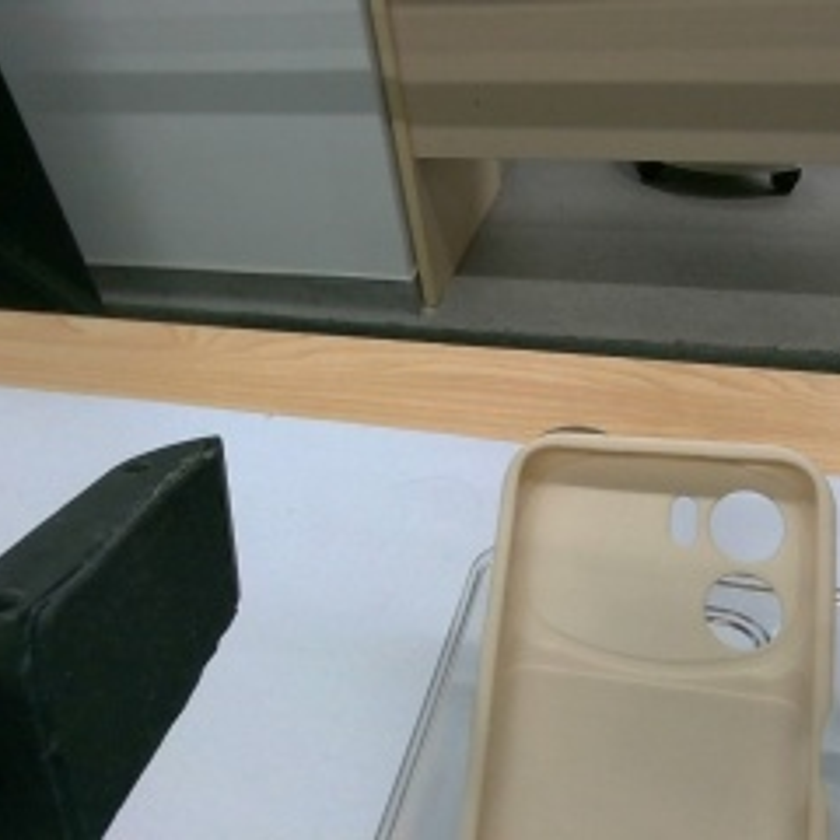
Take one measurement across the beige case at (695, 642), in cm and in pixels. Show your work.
Real size: about 8.0 cm
Edges: (488, 635), (831, 648)
Size in the image = sqrt((831 - 488)^2 + (648 - 635)^2) = 343 px
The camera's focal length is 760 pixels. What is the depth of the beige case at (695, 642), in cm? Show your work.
Depth = focal length * real size / size in the image = 760 * 8.0 / 343 = 17.7 cm
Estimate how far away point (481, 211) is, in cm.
186.9
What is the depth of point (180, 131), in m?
1.452
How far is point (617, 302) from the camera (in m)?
1.588
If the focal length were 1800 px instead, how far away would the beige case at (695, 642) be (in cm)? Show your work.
Depth = focal length * real size / size in the image = 1800 * 8.0 / 343 = 42.0 cm
